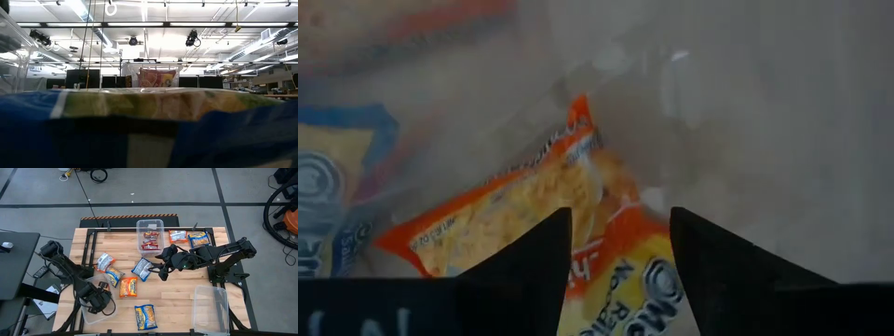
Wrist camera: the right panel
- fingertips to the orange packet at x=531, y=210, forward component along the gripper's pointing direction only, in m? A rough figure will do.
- 0.03 m ahead.
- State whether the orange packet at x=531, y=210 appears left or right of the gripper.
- Left.
